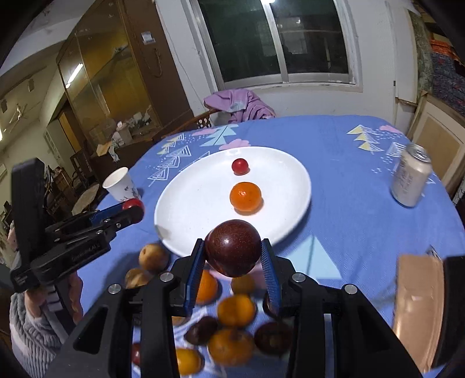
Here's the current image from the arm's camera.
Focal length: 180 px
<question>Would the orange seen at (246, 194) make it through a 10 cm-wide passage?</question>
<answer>yes</answer>
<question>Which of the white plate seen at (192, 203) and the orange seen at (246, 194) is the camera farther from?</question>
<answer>My answer is the white plate.</answer>
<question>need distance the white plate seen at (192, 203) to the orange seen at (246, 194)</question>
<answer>11.8 cm or so.</answer>
